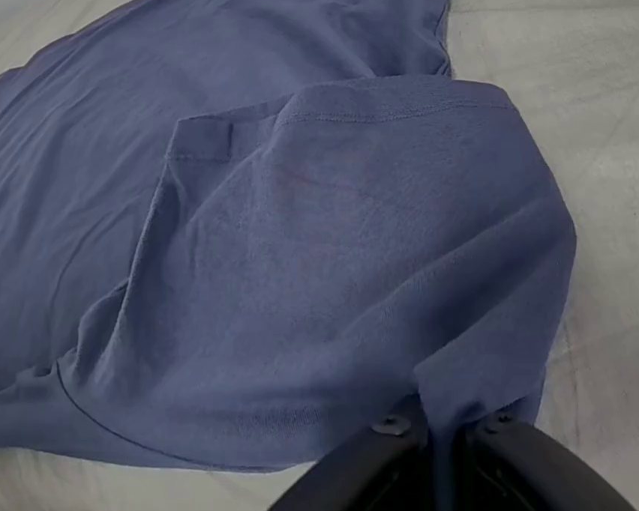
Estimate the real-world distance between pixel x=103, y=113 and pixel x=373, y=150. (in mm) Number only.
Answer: 248
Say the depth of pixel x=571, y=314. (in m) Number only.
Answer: 0.128
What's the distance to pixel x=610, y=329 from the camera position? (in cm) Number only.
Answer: 12.0
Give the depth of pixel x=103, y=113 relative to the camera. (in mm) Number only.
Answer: 305
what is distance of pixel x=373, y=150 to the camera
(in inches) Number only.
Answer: 6.6
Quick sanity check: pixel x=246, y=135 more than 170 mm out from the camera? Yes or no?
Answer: Yes.
